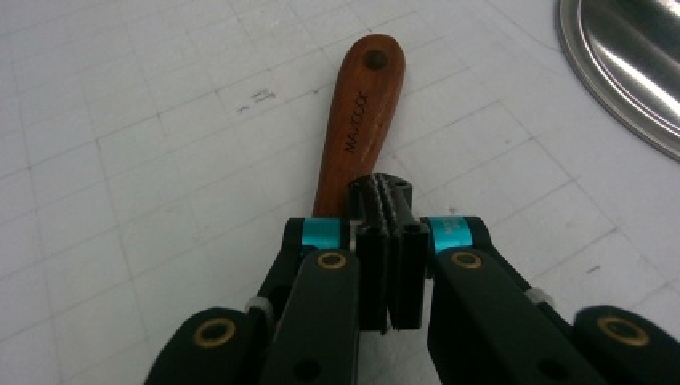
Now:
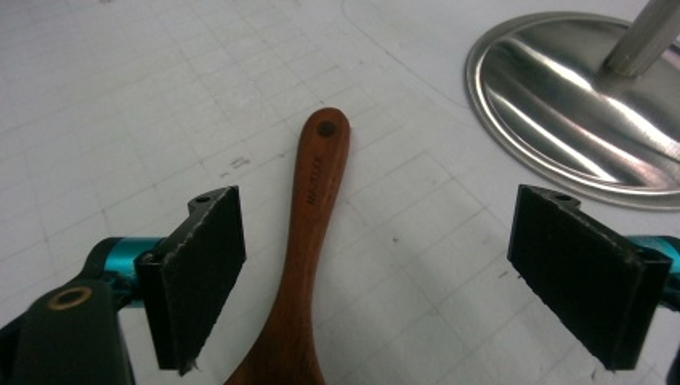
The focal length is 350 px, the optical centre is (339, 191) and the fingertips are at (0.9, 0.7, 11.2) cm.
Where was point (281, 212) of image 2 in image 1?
[310, 161]
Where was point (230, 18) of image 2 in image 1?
out of view
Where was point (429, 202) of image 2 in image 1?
[499, 166]
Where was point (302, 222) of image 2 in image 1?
[336, 174]
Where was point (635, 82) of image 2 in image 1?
out of view
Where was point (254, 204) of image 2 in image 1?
[277, 148]
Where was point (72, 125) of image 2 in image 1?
[70, 37]
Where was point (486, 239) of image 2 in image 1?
[572, 221]
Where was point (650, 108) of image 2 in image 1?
out of view
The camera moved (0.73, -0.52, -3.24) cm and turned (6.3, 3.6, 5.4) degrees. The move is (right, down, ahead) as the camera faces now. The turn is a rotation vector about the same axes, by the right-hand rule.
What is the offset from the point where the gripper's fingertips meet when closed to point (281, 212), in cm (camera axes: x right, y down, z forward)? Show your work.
Match in image 1: (310, 161)
Lens distortion: small
With the camera's turn undone = (310, 161) rotated by (-6.3, -3.6, -5.4) degrees = (287, 203)
Shift in y = 203 - 212 = -9 px, too small to triangulate
Depth ≈ 15.7 cm
Right of the camera = (x - centre x) * depth / focal length = (281 - 339) * 15.7 / 350 = -2.6 cm
Down from the camera = (y - centre y) * depth / focal length = (212 - 191) * 15.7 / 350 = 0.9 cm
Offset = (right, down, depth) - fingertips = (-2.6, 0.9, 15.7) - (0.9, 0.7, 11.2) = (-3.5, 0.2, 4.5) cm
Would closing now pinch that exact spot? no
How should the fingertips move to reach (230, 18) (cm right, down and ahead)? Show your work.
Match in image 1: out of view, so can't triangulate
Depth ≈ 23.7 cm
Right of the camera = (x - centre x) * depth / focal length = (230 - 339) * 23.7 / 350 = -7.4 cm
Down from the camera = (y - centre y) * depth / focal length = (18 - 191) * 23.7 / 350 = -11.7 cm
Offset = (right, down, depth) - fingertips = (-7.4, -11.7, 23.7) - (0.9, 0.7, 11.2) = (-8.3, -12.4, 12.5) cm
Would closing now pinch that exact spot? no
